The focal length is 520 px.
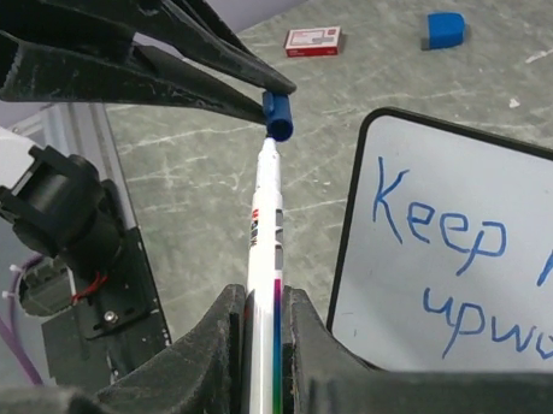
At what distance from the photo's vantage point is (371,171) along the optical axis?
1.207 ft

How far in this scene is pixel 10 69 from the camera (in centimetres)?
16.7

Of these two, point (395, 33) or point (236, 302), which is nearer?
point (236, 302)

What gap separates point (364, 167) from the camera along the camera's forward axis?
37.1 cm

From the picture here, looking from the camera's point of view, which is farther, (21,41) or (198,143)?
(198,143)

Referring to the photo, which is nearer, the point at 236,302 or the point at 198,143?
the point at 236,302

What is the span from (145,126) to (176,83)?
0.501 metres

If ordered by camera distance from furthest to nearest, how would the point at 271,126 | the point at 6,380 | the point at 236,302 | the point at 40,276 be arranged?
the point at 40,276 → the point at 6,380 → the point at 271,126 → the point at 236,302

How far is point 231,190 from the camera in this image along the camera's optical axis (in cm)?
59.7

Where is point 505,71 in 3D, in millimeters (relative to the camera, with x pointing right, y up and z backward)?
(262, 155, -596)

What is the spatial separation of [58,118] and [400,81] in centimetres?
46.8

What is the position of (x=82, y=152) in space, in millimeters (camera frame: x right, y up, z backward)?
(-255, 72, -697)

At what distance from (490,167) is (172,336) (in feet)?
1.110

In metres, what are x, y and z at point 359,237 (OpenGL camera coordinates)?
(0.063, -0.023, -0.391)

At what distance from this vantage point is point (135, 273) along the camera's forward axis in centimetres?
55.4

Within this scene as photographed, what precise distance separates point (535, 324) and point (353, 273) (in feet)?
0.437

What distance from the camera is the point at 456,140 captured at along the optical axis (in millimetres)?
326

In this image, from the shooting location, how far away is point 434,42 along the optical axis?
0.635 m

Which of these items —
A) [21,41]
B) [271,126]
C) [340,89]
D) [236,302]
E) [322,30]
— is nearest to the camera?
[236,302]

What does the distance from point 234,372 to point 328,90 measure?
1.877ft

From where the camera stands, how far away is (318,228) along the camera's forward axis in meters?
0.539

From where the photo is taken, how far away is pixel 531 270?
32.0 cm

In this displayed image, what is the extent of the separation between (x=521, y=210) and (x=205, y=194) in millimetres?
371
